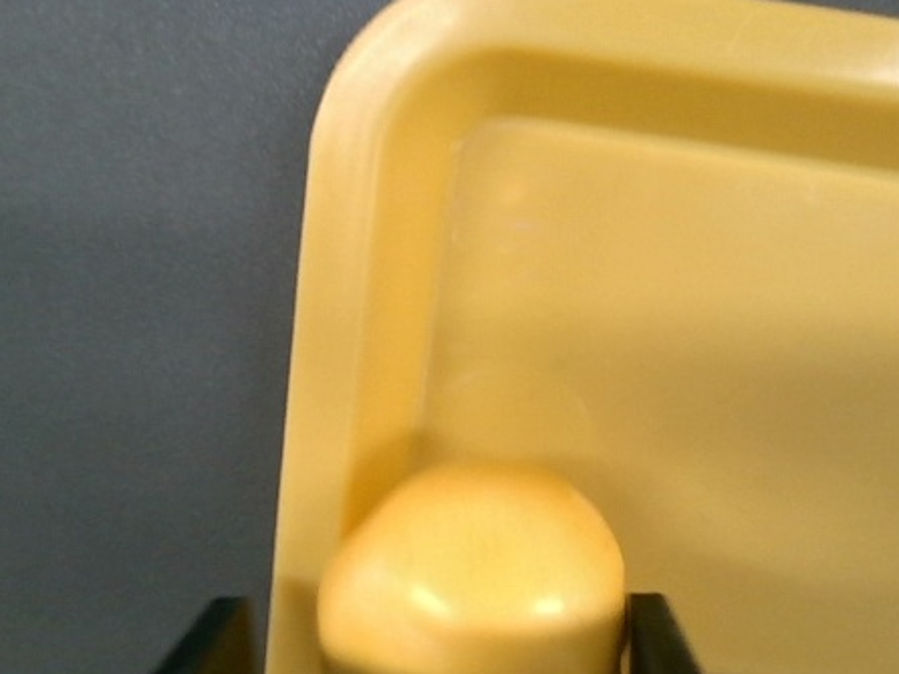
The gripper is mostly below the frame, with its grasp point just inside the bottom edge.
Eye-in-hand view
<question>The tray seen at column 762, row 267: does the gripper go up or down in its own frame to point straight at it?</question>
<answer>up</answer>
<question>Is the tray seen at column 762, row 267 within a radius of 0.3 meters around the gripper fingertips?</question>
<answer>yes</answer>
